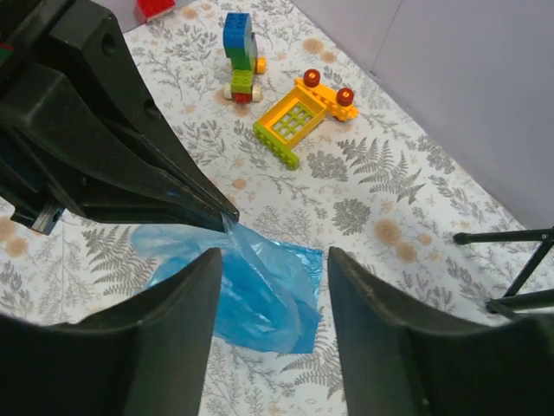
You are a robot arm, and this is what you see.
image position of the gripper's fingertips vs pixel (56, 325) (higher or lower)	higher
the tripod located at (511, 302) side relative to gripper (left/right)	right
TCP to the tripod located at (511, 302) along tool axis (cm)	10.5
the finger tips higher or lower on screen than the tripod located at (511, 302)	higher
